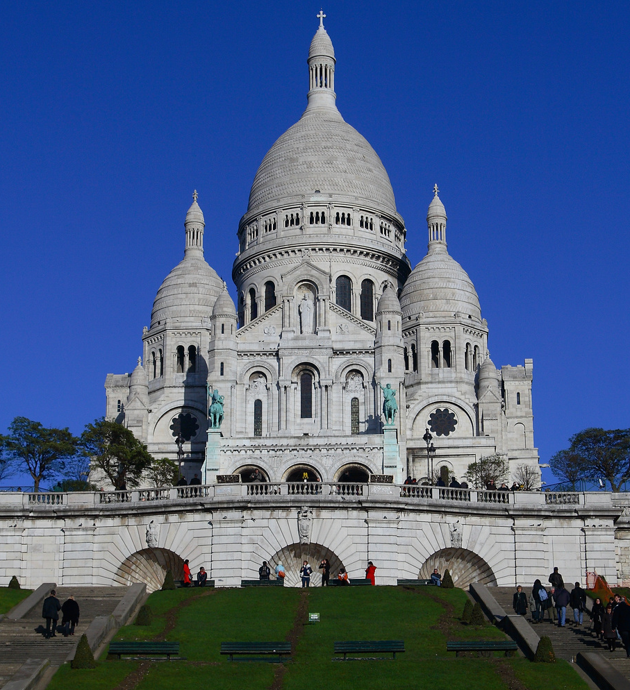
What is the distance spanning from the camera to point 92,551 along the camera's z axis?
4776 cm

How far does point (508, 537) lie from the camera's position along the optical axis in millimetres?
47908

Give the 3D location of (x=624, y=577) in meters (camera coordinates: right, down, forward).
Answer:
(12.10, 9.10, 49.70)

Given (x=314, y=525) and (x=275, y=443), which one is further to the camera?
(x=275, y=443)

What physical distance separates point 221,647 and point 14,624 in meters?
7.10

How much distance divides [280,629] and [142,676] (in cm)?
614

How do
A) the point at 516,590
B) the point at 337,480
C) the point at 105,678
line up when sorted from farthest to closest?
the point at 337,480, the point at 516,590, the point at 105,678

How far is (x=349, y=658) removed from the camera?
31.9 m

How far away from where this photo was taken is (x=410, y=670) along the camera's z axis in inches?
1201

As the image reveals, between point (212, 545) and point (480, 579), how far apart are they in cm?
1013

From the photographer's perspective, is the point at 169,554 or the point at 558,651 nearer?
the point at 558,651

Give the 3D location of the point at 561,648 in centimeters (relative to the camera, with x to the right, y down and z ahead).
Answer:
(643, 791, 3319)

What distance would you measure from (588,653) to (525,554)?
1624 centimetres

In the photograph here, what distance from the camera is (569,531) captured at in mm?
48216

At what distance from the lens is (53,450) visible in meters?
71.4

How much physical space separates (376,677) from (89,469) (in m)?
51.6

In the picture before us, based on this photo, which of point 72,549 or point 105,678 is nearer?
point 105,678

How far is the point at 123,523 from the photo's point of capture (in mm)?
48165

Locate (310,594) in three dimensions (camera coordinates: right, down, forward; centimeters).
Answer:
(-16, 804, 4098)

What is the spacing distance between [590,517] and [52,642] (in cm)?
2288

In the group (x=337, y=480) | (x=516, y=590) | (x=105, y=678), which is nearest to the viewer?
(x=105, y=678)

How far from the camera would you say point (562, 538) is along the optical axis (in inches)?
1898

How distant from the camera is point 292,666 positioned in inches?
1222
